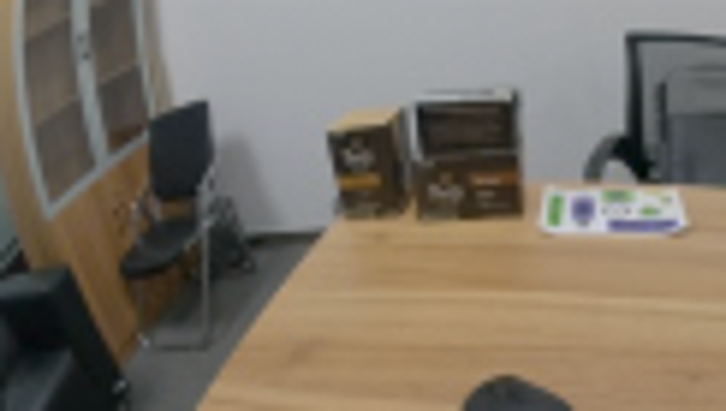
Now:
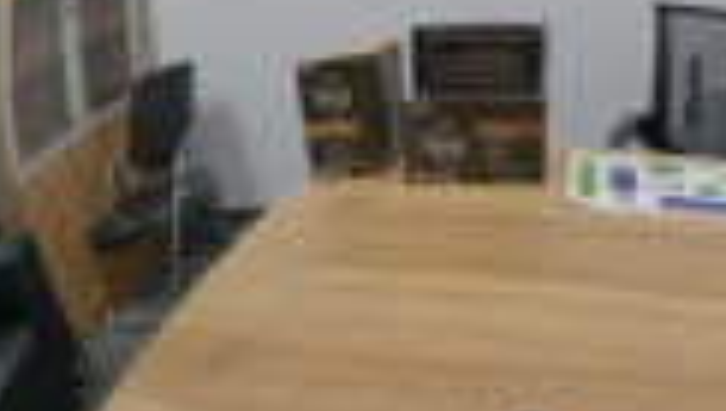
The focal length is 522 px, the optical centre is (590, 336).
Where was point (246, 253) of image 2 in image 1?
[303, 279]
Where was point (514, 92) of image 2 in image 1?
[496, 148]
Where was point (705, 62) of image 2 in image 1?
[671, 86]
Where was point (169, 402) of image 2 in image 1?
[261, 384]
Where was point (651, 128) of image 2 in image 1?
[628, 147]
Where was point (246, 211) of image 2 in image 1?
[268, 236]
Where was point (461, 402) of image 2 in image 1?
[464, 369]
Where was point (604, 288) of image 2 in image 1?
[560, 293]
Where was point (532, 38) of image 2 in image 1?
[506, 110]
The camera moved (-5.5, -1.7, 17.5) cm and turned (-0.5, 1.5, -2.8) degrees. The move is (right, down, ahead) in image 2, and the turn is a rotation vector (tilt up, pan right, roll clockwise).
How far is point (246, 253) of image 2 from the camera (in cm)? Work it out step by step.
In image 1: (303, 279)
Lens distortion: too large to triangulate
Depth ≈ 40.9 cm
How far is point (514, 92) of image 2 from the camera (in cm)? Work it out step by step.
In image 1: (496, 148)
Lens distortion: too large to triangulate
Depth ≈ 46.0 cm
